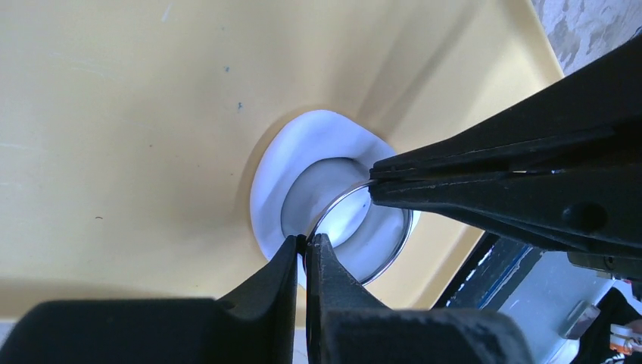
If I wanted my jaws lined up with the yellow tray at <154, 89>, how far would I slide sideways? 5.1cm to the left
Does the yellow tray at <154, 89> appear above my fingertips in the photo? yes
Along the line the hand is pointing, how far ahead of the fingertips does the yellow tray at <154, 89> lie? 1.9cm
